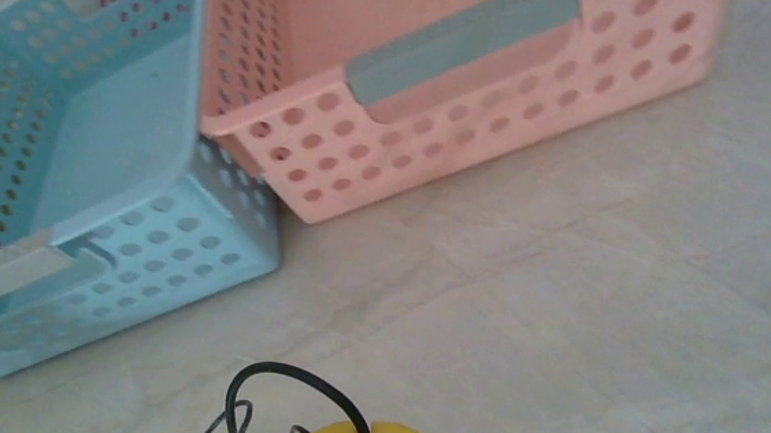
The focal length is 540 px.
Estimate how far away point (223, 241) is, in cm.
23.3
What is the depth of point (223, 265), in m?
0.248
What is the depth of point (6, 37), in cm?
41.6
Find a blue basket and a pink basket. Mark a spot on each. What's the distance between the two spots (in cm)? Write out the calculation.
Blue basket: pixel (85, 217), depth ≈ 20.1 cm
Pink basket: pixel (386, 55), depth ≈ 18.2 cm
Gap across the image ≈ 12.4 cm
Depth gap = 20.1 - 18.2 = 1.9 cm
Total distance = sqrt(gap across the image^2 + depth gap^2) = sqrt(12.4^2 + 1.9^2) = 12.5 cm
